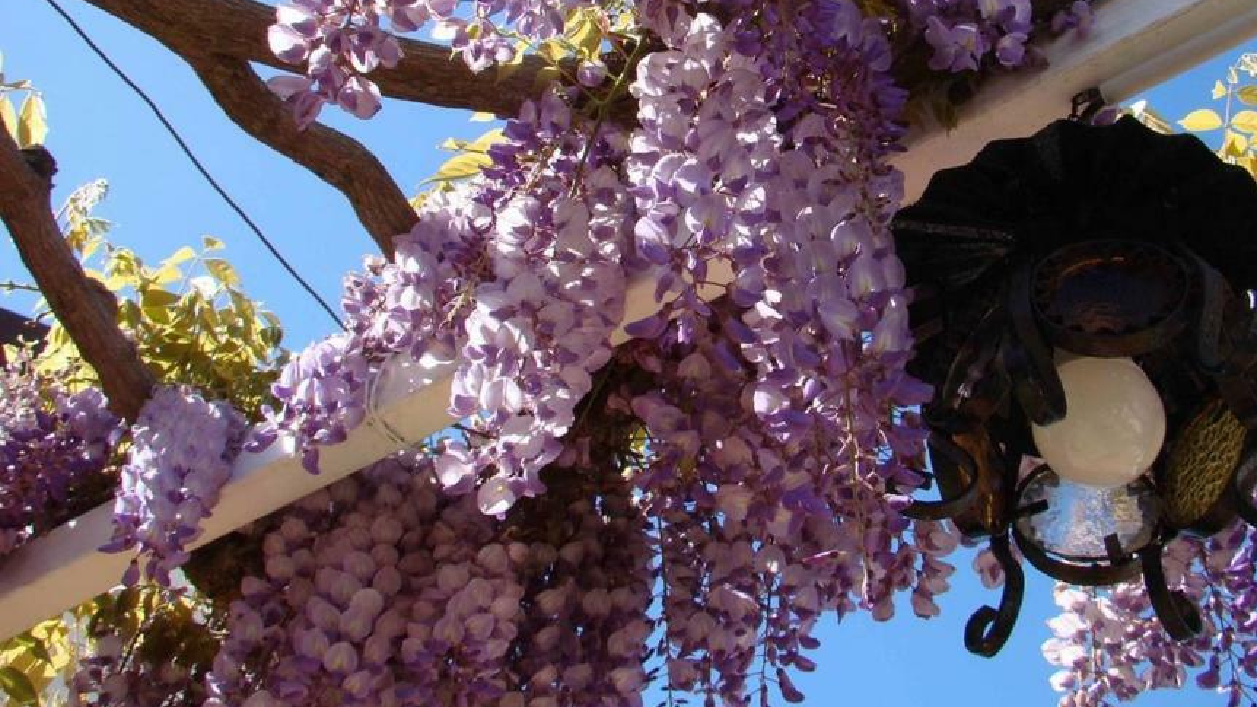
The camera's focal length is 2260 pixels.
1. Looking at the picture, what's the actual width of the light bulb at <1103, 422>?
8 centimetres
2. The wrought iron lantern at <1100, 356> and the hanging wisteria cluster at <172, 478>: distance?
80 centimetres
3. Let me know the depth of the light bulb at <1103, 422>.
141 centimetres
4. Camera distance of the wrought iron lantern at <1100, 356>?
142 centimetres
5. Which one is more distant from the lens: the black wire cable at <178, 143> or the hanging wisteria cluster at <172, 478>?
the black wire cable
